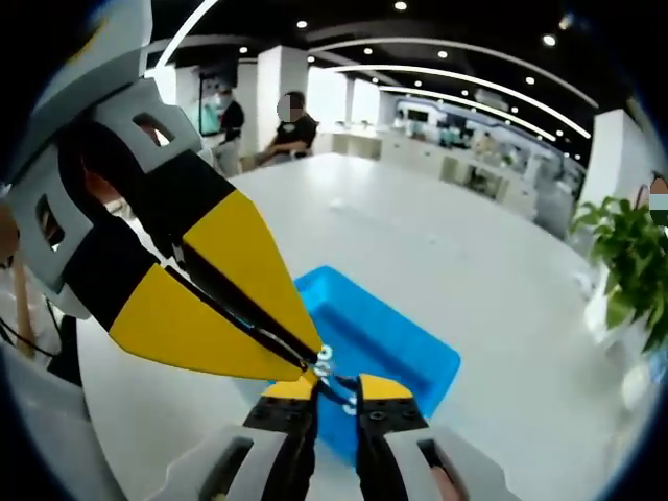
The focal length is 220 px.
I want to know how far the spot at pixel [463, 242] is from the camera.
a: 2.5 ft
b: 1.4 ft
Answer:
b
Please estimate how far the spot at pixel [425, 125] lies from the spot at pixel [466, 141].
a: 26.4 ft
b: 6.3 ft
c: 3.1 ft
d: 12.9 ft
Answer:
c
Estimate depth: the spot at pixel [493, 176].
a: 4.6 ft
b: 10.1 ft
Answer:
b
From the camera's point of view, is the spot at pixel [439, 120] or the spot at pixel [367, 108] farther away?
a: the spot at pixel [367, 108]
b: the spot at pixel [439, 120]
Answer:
a
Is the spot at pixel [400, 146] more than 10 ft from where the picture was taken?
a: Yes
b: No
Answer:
b
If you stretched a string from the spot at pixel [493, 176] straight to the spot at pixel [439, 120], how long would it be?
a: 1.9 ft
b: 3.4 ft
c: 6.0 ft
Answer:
c
